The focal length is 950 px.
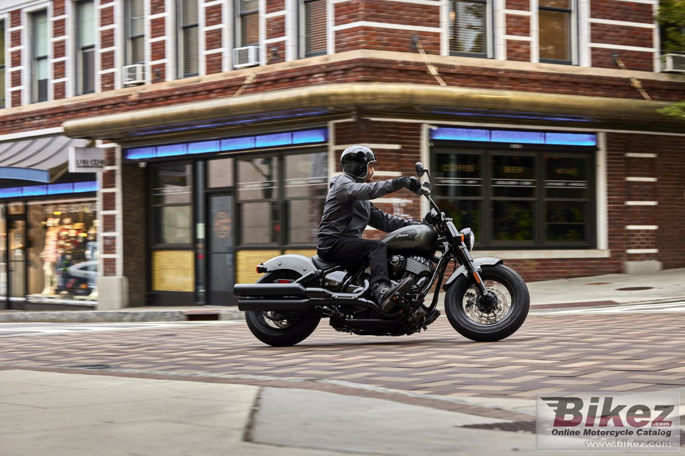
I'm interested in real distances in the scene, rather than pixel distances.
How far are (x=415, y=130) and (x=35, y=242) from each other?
10.7 m

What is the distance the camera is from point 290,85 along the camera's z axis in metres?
16.8

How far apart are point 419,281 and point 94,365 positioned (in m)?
2.88

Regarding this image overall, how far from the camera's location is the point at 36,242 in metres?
22.5

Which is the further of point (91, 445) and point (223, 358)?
point (223, 358)

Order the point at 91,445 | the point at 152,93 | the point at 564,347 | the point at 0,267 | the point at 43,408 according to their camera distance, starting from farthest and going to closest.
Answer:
the point at 0,267, the point at 152,93, the point at 564,347, the point at 43,408, the point at 91,445

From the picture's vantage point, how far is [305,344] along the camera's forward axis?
907cm

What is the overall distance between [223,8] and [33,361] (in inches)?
433

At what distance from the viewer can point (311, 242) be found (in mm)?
17078

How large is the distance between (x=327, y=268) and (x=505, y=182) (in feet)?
31.2

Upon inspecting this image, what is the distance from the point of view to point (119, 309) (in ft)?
64.1

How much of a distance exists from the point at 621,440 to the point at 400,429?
1.02 meters

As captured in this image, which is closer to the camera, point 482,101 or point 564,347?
point 564,347

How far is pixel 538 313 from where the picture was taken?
1327 centimetres

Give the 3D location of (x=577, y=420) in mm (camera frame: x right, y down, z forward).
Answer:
(1172, 962, 4719)

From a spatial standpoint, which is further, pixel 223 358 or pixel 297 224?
pixel 297 224

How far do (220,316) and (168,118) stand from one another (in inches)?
170

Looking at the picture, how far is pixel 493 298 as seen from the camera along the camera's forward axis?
27.2ft

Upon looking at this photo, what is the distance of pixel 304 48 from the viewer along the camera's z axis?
1694cm

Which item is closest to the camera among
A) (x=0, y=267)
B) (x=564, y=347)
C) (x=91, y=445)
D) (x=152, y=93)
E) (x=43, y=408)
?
(x=91, y=445)

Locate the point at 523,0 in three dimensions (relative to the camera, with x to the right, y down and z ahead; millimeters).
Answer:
(3321, -4191, 17375)

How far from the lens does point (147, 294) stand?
20156mm

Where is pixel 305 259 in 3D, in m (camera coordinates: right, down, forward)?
(-0.34, 0.29, 8.70)
